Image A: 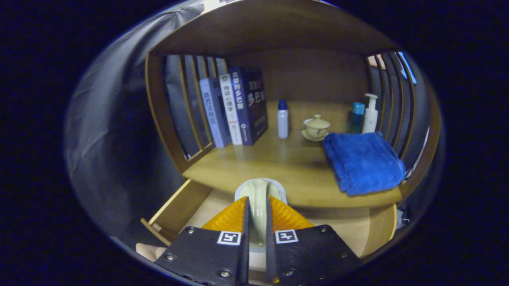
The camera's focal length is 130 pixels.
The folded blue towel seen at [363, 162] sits 170 mm from the camera.
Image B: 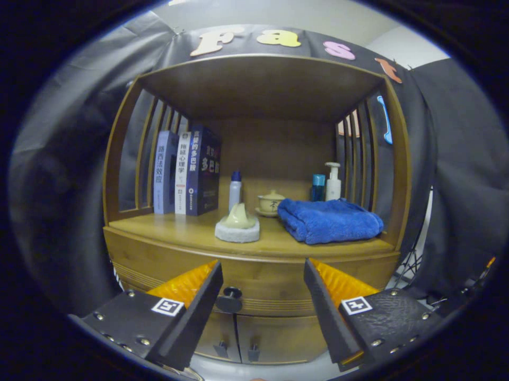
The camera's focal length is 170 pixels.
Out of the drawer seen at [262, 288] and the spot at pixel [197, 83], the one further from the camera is the spot at pixel [197, 83].
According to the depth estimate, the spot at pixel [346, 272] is 192 mm from the camera.
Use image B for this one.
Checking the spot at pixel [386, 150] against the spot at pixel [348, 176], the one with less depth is the spot at pixel [348, 176].
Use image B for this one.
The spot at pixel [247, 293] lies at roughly 198 mm from the camera.
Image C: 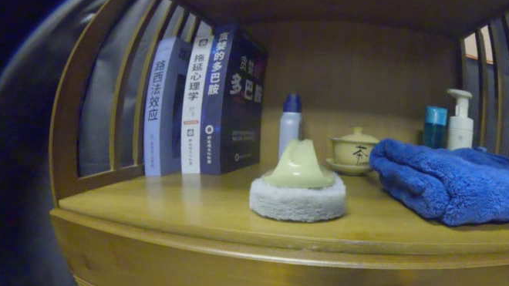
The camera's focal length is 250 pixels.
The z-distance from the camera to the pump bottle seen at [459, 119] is 300 mm.
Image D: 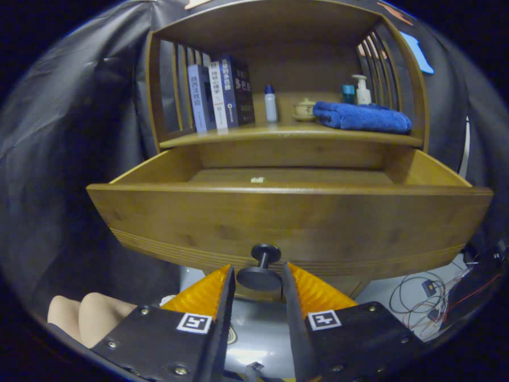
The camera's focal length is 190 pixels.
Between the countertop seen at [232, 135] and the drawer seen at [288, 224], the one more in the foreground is the drawer.
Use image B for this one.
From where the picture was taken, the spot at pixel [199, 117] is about 548 mm away.
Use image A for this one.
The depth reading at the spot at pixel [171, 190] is 554 mm.
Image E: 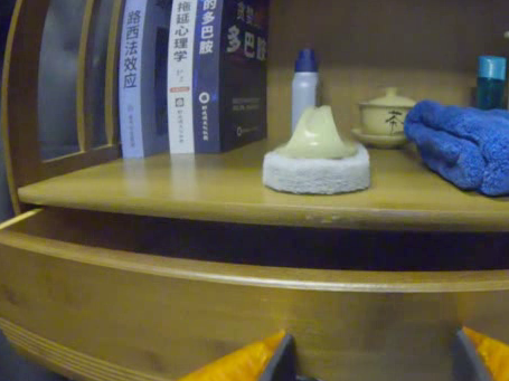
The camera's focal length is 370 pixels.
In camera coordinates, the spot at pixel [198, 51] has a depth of 383 mm.
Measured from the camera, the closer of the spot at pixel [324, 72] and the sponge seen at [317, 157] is the sponge seen at [317, 157].
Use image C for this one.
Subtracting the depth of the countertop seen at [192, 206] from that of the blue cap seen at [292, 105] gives 191 mm.
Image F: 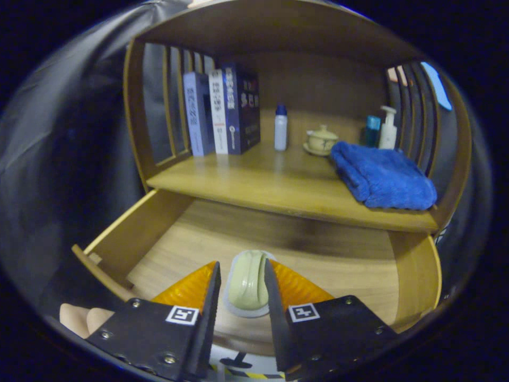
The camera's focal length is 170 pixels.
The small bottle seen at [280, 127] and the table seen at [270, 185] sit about 210 mm from each other.
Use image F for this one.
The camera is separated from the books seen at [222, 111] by 341 mm.
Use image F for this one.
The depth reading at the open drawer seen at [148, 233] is 274 mm.
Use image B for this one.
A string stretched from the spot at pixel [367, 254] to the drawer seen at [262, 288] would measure 164 mm.
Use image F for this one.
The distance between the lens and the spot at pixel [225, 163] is 345 mm.
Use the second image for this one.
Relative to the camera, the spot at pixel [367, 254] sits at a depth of 204 mm.
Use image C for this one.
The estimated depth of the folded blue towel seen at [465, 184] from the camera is 117 mm.
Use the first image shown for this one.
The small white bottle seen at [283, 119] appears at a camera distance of 361 mm.
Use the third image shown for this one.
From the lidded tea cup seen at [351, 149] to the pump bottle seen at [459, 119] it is 189 mm.
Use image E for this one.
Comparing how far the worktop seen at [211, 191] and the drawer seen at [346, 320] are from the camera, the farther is the worktop.
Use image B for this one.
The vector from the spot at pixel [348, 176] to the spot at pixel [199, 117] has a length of 533 mm.
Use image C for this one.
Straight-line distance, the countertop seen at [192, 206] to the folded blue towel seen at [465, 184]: 201 mm.
